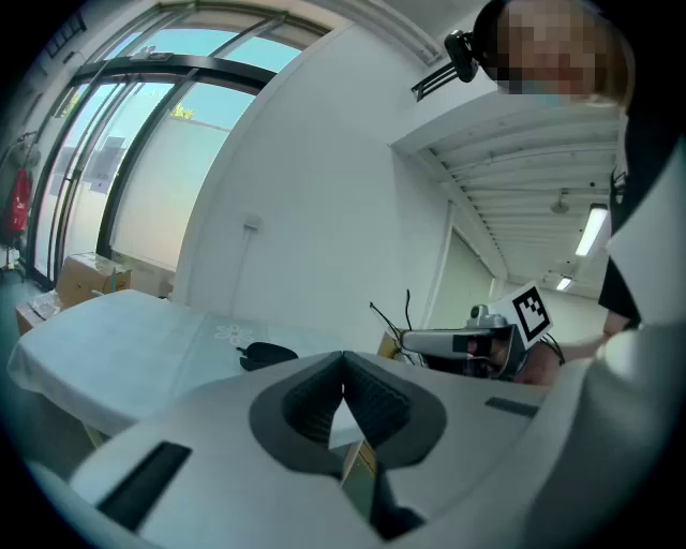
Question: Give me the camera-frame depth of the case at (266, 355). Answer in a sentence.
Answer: It's 18 in away.

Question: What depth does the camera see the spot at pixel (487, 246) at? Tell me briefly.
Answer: 91 in.

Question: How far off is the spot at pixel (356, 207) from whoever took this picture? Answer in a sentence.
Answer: Its depth is about 46 in.

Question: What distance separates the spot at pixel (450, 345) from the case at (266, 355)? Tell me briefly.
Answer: Approximately 20 in.

